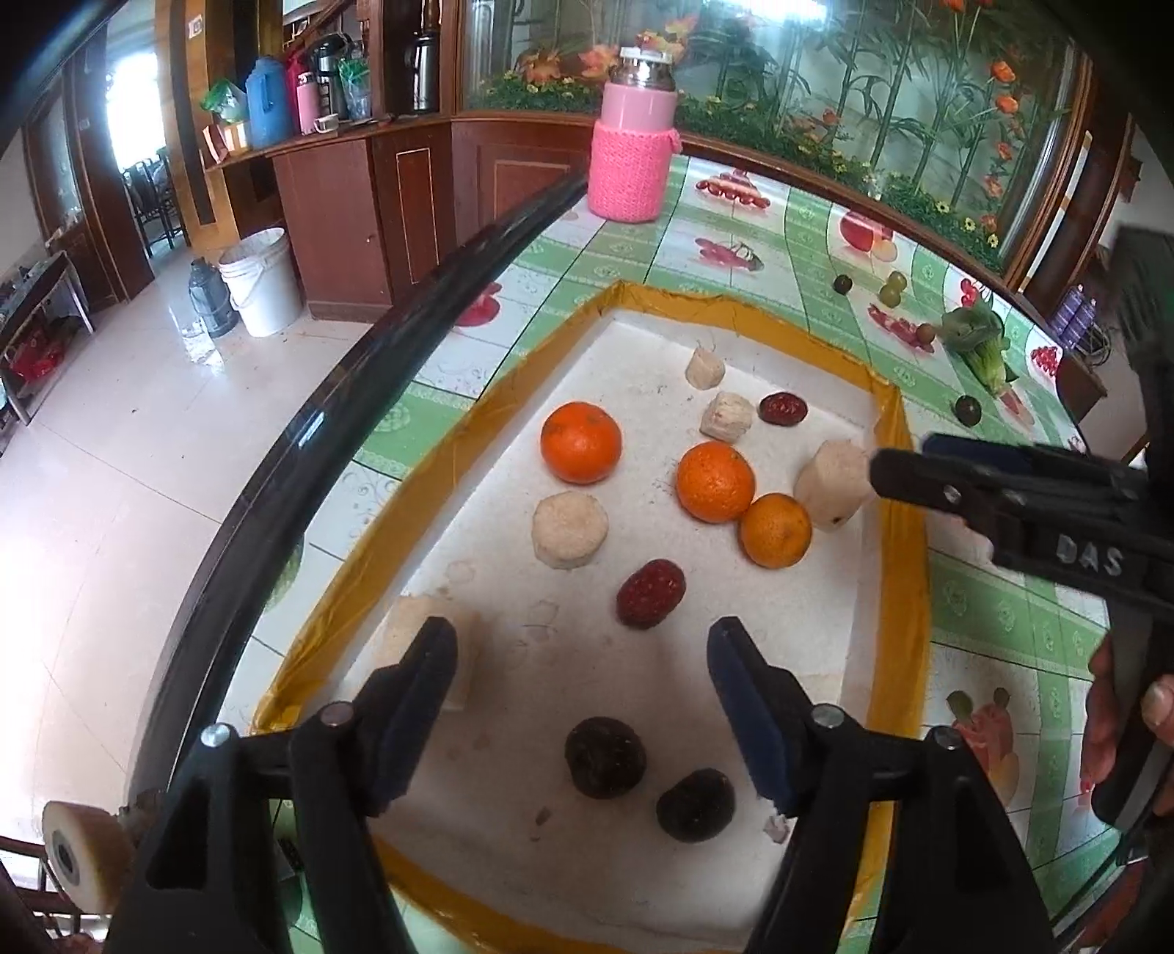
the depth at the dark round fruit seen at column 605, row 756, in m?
The dark round fruit seen at column 605, row 756 lies at roughly 0.123 metres from the camera.
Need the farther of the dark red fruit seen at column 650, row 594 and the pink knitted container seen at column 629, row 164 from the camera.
Between the dark red fruit seen at column 650, row 594 and the pink knitted container seen at column 629, row 164, the one lying at greater depth is the pink knitted container.
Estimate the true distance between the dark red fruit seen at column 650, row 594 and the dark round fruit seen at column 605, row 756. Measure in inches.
Between the dark red fruit seen at column 650, row 594 and the dark round fruit seen at column 605, row 756, the distance is 2.4 inches.
